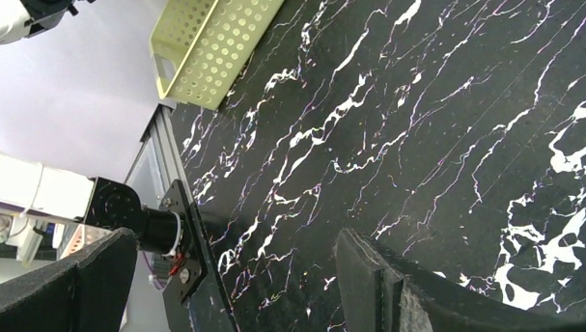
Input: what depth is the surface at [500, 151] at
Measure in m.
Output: ~0.283 metres
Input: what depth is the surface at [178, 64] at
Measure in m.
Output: ~0.680 metres
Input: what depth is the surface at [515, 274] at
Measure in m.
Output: ~0.254 metres
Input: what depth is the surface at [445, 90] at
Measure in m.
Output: ~0.329 metres
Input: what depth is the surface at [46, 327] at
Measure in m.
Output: ~0.077 metres
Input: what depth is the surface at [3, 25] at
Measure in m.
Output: ~0.451 metres
